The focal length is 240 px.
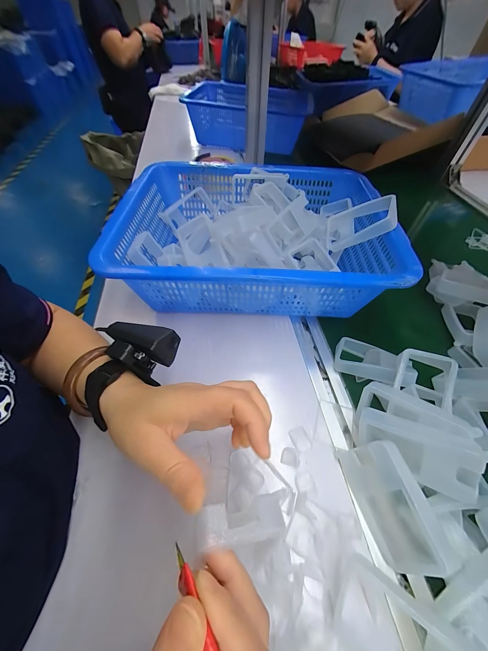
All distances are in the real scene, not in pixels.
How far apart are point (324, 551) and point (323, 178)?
0.529 m

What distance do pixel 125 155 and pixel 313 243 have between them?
1.660 meters

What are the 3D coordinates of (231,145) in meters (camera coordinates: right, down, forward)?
(-0.040, -0.595, 0.803)

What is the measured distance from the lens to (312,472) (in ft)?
0.832

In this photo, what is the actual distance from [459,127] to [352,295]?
67.3cm

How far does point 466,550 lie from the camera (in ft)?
0.657

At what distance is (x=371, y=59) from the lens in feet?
3.993

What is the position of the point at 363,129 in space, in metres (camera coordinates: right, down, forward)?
(0.407, -0.670, 0.831)

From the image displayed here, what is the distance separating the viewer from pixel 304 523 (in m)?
0.228

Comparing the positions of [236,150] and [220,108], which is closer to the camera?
[220,108]

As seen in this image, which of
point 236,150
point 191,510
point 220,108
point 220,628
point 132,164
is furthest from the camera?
point 132,164

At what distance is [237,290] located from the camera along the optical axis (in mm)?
310

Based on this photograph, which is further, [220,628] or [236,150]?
[236,150]

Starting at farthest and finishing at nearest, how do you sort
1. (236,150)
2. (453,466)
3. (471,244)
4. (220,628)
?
(236,150) > (471,244) > (453,466) > (220,628)

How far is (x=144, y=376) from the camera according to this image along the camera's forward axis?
223mm

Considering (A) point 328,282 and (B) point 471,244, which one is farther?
(B) point 471,244

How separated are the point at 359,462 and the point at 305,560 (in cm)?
9.7

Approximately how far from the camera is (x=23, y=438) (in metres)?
0.186

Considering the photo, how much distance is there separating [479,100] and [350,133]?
0.366 meters

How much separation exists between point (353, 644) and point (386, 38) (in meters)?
2.362

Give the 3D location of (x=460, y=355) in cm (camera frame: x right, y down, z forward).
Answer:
(30.7, 4.2, 34.5)

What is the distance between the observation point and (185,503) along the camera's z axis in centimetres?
13.8

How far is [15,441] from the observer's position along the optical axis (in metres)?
0.177
